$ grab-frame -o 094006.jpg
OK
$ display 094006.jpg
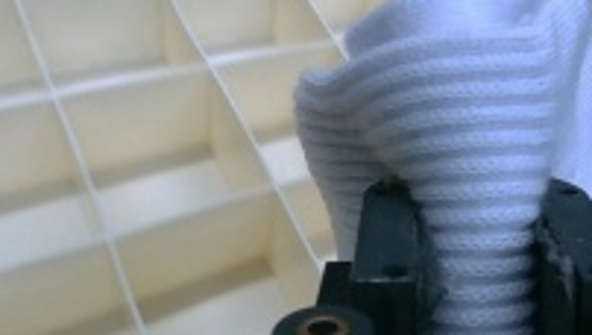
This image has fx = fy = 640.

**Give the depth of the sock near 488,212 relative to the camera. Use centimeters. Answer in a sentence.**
It's 8 cm away.

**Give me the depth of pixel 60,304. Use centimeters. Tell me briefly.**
Approximately 23 cm.

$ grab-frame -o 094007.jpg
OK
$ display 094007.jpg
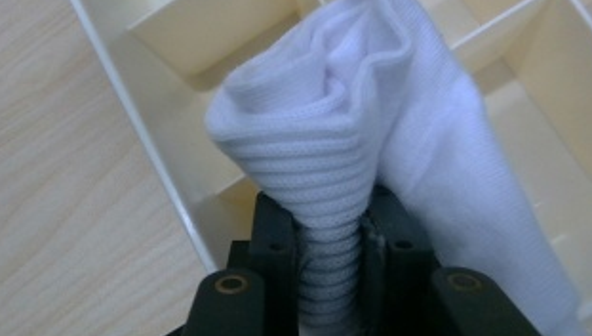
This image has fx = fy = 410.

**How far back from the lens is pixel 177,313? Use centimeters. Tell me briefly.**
Maybe 17 cm.

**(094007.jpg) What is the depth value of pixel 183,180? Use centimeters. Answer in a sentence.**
It's roughly 11 cm from the lens.

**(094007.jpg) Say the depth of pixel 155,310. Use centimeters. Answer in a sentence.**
It's about 18 cm away.

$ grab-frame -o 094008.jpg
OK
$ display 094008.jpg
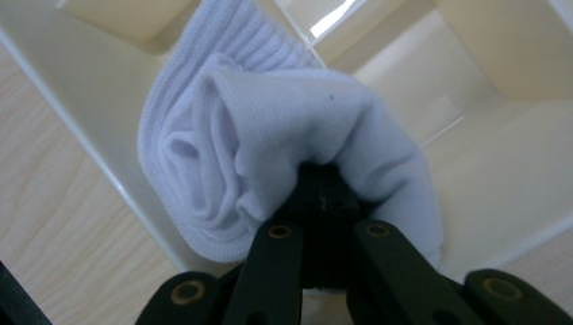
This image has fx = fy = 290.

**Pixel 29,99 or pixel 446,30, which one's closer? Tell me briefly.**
Pixel 446,30, it seems.

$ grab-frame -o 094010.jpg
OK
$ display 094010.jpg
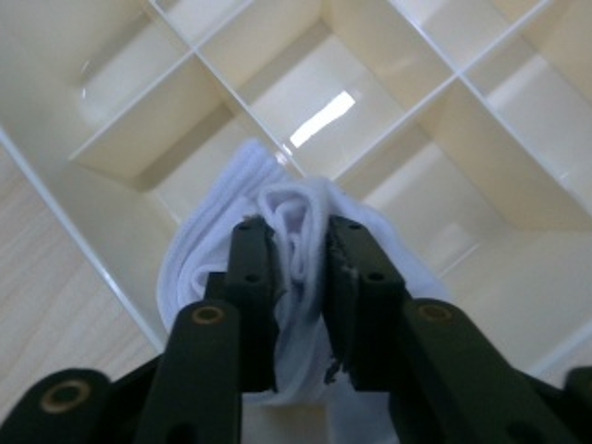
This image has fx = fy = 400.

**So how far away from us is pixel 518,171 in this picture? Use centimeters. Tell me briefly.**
Roughly 14 cm from the viewpoint.

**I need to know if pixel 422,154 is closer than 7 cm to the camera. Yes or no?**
No

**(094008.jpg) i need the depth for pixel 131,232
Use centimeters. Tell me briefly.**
Approximately 17 cm.

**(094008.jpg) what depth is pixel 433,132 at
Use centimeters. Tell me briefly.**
Estimated at 13 cm.

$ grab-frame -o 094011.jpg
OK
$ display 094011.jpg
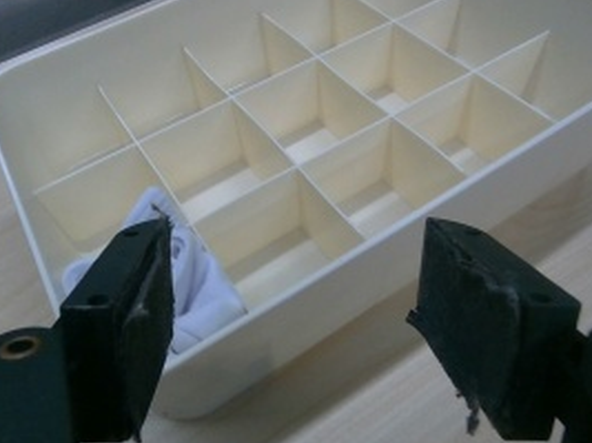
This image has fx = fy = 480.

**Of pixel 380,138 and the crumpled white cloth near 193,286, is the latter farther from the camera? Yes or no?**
No

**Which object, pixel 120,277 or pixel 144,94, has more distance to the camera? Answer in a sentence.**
I think pixel 144,94.

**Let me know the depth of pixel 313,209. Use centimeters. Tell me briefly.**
24 cm from the camera.

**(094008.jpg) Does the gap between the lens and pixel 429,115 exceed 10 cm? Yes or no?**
Yes

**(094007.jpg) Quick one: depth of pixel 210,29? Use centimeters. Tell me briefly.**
Roughly 16 cm.

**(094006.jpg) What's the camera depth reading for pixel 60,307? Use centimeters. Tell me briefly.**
Looks like 23 cm.

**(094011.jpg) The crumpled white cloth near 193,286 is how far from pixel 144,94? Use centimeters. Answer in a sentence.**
My estimate is 16 cm.

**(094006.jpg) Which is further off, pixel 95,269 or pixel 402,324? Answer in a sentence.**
Pixel 95,269 is the more distant one.

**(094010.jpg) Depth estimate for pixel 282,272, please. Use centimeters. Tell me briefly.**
Roughly 9 cm from the viewpoint.

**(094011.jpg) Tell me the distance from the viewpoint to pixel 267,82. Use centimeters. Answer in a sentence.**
I'd say 27 cm.

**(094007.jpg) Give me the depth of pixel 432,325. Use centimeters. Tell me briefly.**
Maybe 7 cm.

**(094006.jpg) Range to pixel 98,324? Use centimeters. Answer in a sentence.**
That's 24 cm.

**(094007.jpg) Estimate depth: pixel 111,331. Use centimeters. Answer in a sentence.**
I'd estimate 18 cm.

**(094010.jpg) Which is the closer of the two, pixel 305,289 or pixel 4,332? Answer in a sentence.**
Pretty sure it's pixel 305,289.

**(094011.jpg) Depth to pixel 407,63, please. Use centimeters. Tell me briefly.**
Maybe 30 cm.

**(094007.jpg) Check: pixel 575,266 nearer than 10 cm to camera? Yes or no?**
No

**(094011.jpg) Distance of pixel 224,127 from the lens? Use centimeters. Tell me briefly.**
Approximately 27 cm.

